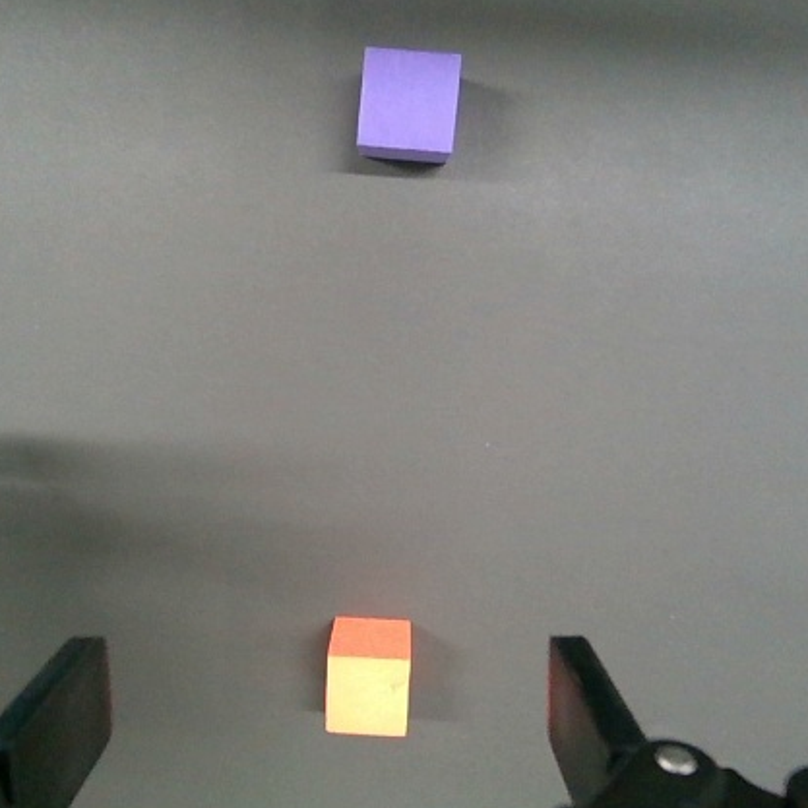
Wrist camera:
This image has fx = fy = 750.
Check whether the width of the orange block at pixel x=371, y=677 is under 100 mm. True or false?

True.

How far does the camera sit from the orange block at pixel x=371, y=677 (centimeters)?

54.2 cm.

